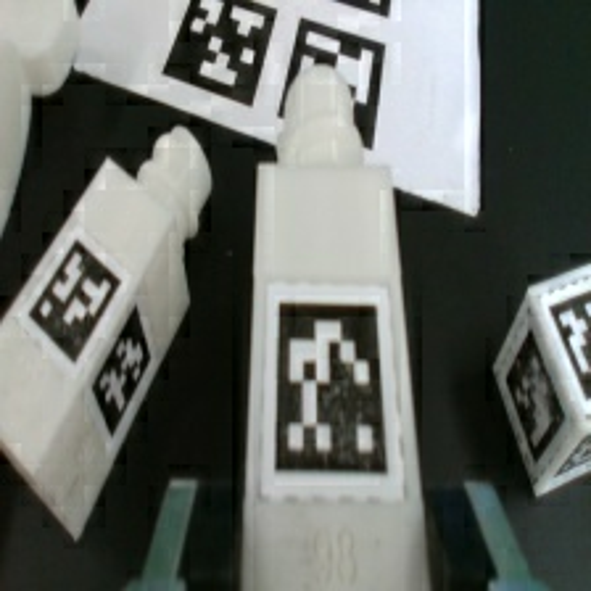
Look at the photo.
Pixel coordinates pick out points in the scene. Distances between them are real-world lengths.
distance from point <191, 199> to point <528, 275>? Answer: 0.142 meters
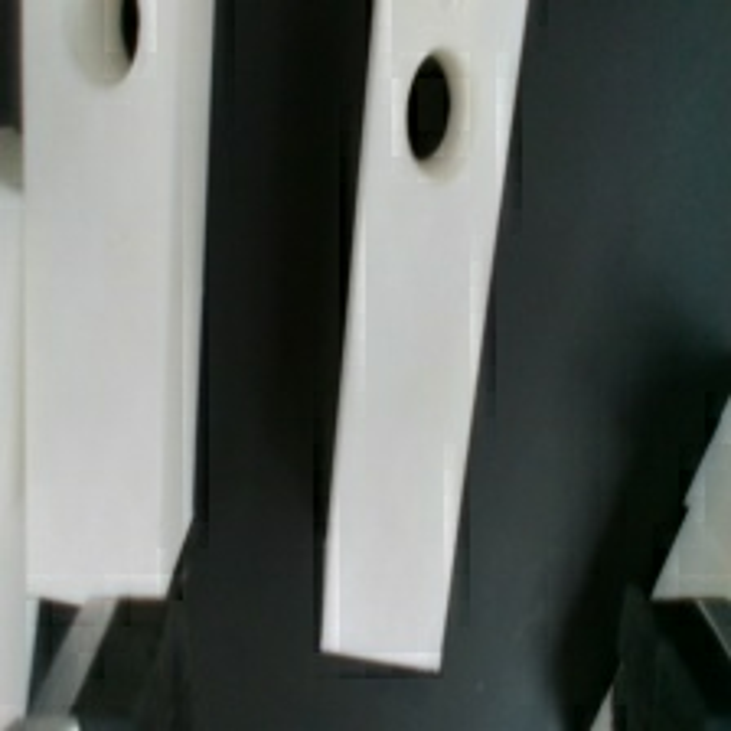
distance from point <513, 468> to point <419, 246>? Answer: 0.063 meters
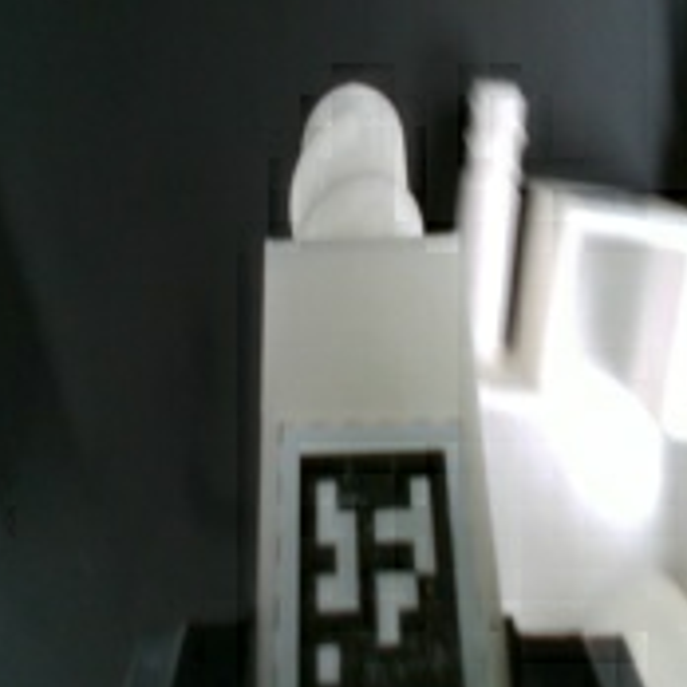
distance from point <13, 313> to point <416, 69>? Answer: 0.132 meters
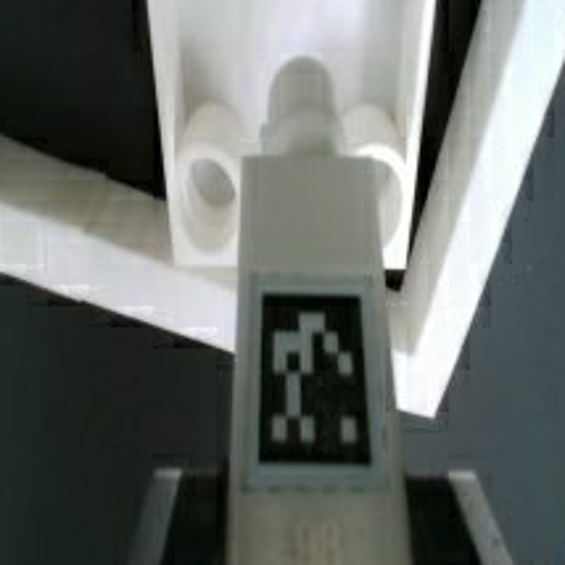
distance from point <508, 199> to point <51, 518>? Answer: 0.284 meters
